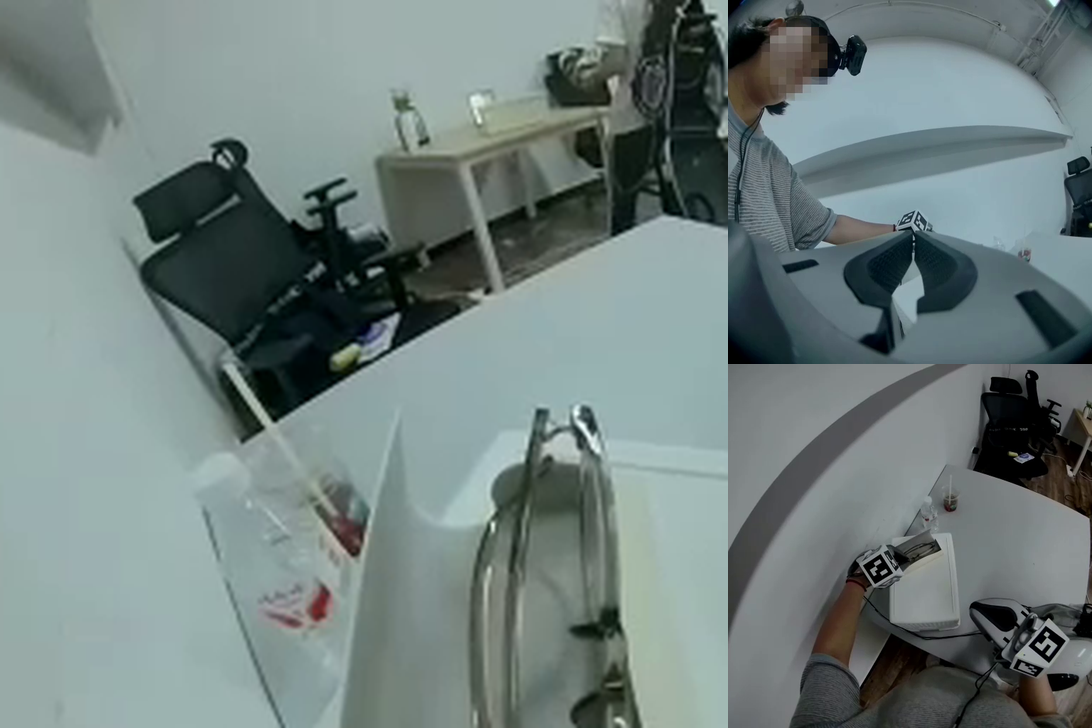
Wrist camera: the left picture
[INFO] farther from viewpoint point (330, 623) vs point (324, 69): point (324, 69)
[INFO] closer to viewer point (359, 101) vs point (338, 647): point (338, 647)
[INFO] nearer item, point (438, 74) vs point (702, 376): point (702, 376)
[INFO] camera range to point (451, 283): 329 cm
[INFO] real distance point (451, 283) to point (702, 376): 284 cm
